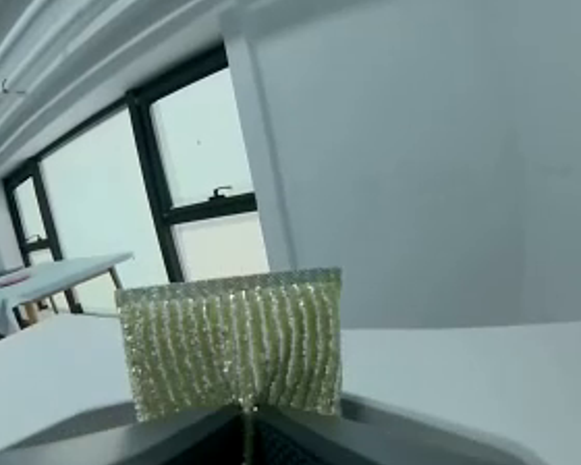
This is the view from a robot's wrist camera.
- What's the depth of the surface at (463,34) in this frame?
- 1.0 m
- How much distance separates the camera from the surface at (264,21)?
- 1.2 m
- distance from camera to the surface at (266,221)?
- 1.4 m
